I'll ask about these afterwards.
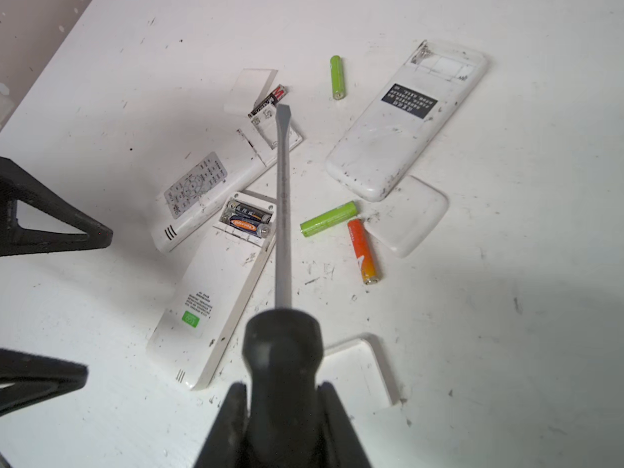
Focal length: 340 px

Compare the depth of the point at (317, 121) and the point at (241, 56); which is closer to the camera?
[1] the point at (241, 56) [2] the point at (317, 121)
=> 2
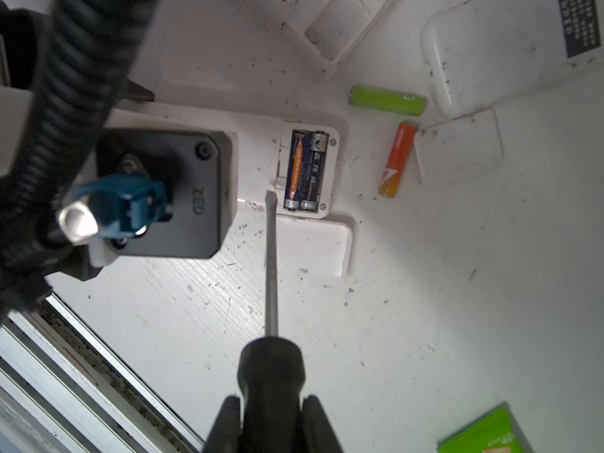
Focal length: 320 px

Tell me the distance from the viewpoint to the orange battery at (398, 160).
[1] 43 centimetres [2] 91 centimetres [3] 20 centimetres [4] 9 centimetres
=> 3
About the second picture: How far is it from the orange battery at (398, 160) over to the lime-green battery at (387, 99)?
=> 3 centimetres
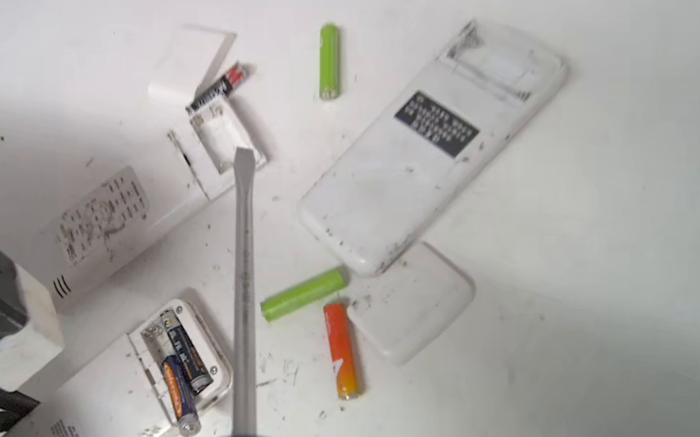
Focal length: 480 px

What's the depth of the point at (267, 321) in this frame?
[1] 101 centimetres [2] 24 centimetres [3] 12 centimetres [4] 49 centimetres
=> 2
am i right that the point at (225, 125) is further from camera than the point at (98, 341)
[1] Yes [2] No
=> 1
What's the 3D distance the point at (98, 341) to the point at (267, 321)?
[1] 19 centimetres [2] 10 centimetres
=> 2
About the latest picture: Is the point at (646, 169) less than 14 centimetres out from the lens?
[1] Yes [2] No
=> 2
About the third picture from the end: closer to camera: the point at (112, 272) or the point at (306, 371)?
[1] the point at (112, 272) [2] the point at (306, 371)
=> 2
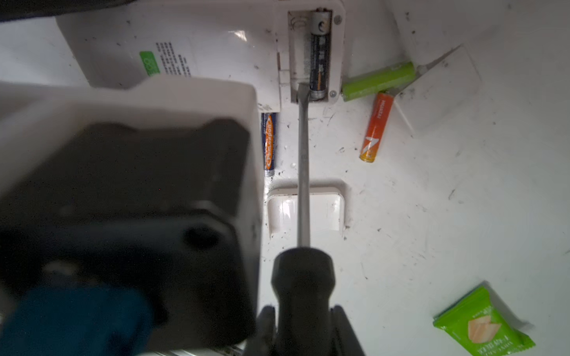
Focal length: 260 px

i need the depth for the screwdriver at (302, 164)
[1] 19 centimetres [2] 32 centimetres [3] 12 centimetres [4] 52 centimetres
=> 3
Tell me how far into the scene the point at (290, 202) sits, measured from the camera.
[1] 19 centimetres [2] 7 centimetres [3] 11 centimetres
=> 1
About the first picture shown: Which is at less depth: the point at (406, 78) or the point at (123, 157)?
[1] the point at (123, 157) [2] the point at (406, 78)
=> 2
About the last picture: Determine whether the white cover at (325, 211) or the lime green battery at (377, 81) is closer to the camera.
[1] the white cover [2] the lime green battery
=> 2
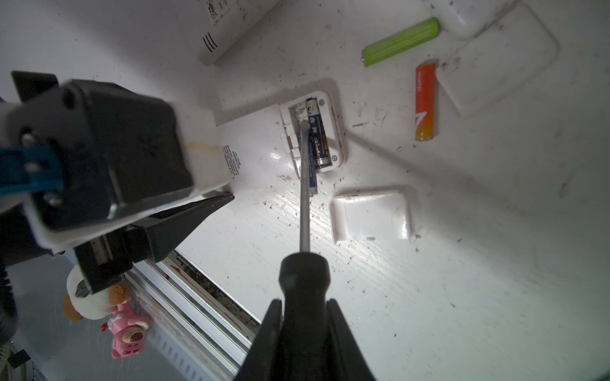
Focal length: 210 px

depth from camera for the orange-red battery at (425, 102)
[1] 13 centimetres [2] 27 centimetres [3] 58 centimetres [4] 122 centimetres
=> 1
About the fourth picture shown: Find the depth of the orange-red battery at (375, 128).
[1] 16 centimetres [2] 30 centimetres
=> 1
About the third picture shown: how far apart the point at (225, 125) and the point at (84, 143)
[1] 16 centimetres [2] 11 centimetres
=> 2
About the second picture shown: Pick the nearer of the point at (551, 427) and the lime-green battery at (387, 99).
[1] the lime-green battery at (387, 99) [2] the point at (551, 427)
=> 1
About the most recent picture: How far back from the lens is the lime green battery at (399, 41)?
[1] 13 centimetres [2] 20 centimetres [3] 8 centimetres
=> 1
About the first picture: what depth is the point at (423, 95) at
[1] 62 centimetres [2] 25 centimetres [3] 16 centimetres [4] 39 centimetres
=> 2
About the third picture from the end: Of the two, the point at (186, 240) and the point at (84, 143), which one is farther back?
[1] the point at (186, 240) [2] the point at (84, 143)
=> 2
